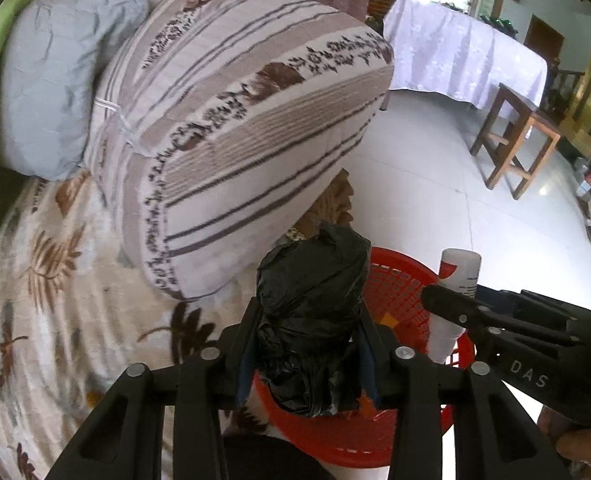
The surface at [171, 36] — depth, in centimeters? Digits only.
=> 22.9
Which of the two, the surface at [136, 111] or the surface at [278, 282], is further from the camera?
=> surface at [136, 111]
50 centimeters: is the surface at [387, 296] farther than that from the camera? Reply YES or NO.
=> NO
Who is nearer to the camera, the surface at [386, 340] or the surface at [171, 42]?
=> surface at [386, 340]
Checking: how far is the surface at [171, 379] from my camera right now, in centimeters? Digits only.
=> 7.0
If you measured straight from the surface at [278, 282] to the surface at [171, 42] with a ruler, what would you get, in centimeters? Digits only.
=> 33.2
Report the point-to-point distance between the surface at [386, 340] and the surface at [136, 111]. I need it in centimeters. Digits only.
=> 27.9
